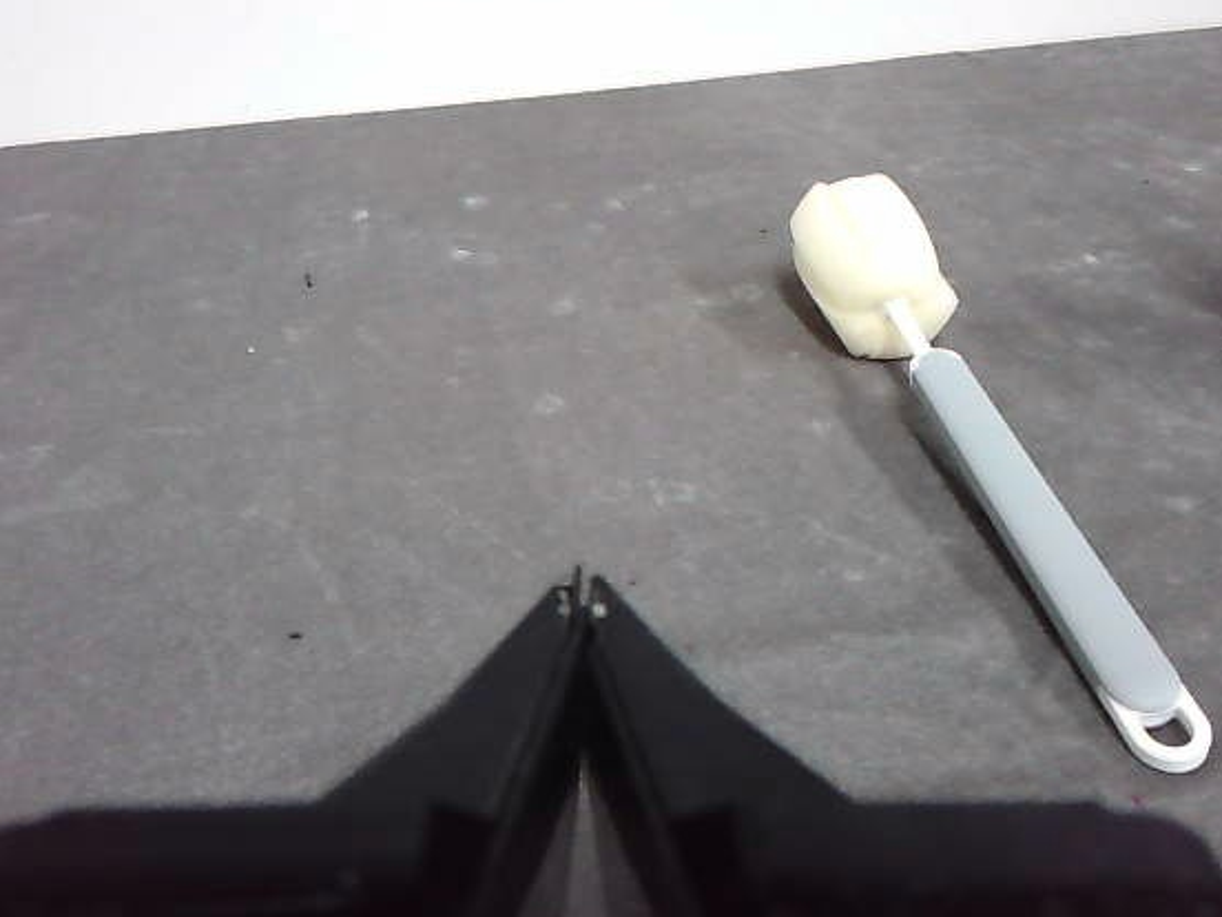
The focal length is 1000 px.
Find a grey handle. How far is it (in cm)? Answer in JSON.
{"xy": [1107, 636], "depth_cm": 26.5}
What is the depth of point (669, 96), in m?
0.747
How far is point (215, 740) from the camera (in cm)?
26.4
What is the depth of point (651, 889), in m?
0.082
